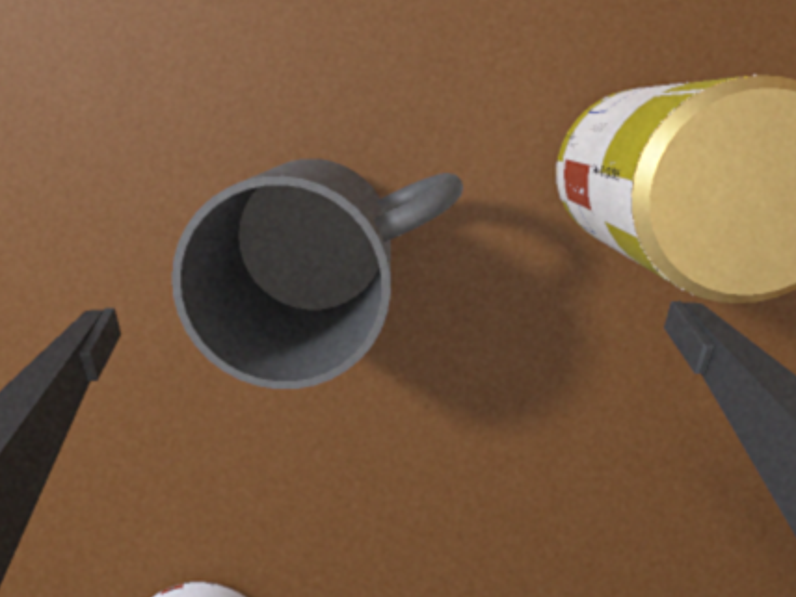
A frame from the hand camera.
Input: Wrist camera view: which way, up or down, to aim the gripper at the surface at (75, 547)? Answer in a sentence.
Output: It's down.
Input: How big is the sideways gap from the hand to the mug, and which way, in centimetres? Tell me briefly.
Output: Approximately 3.7 centimetres to the left.
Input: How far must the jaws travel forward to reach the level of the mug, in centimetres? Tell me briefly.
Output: Estimated 17.6 centimetres.
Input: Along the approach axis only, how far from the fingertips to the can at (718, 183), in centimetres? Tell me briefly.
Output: Approx. 8.4 centimetres.
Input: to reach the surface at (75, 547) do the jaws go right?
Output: no
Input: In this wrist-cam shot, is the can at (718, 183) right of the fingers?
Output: yes
